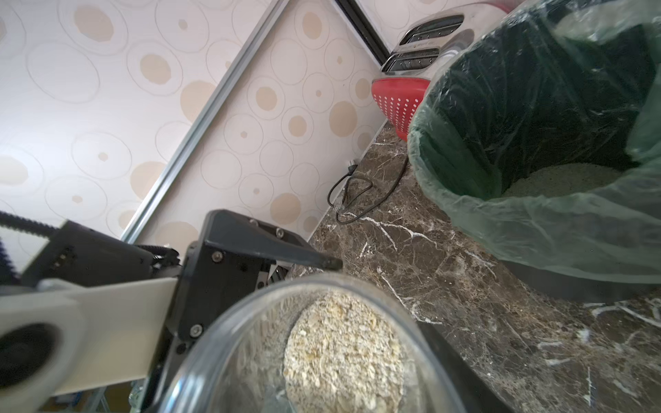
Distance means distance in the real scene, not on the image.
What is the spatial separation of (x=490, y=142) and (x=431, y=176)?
16.4 cm

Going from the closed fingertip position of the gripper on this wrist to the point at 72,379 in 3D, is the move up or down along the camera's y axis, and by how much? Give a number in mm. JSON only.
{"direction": "down", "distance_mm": 18}

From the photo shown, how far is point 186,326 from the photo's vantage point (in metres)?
0.128

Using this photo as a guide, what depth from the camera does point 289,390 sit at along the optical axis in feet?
0.274

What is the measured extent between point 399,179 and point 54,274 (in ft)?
1.878

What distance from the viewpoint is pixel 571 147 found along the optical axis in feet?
0.997

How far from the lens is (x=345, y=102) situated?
74.2cm

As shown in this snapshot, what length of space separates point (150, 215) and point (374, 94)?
0.620 metres

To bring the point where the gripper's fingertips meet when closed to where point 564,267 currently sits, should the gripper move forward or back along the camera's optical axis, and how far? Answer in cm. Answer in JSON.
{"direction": "forward", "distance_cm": 4.8}

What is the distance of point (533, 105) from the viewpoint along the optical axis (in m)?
0.272

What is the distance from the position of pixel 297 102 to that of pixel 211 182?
327 mm

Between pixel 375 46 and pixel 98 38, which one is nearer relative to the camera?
pixel 98 38

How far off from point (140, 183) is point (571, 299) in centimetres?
83.3

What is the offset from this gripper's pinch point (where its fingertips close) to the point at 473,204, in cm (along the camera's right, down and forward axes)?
(10.3, -5.1, 7.0)

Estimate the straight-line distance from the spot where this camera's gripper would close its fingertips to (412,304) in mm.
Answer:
379

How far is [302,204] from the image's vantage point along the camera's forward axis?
0.788 metres

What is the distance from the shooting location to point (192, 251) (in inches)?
5.62

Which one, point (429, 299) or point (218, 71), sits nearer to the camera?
point (429, 299)

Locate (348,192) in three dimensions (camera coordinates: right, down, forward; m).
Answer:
(0.061, -0.038, 0.718)

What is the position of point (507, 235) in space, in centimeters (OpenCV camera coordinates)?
(12.3, 2.0, 15.9)

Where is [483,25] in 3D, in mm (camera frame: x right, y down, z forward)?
(237, -258, 355)

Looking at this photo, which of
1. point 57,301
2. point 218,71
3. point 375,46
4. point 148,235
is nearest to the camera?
point 57,301

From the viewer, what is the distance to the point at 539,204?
0.432 ft

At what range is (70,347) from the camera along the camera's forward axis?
94 mm

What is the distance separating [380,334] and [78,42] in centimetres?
71.9

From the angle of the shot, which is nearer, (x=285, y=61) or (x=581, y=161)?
(x=581, y=161)

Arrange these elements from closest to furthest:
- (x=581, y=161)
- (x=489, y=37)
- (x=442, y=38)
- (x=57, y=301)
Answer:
(x=57, y=301) < (x=489, y=37) < (x=581, y=161) < (x=442, y=38)
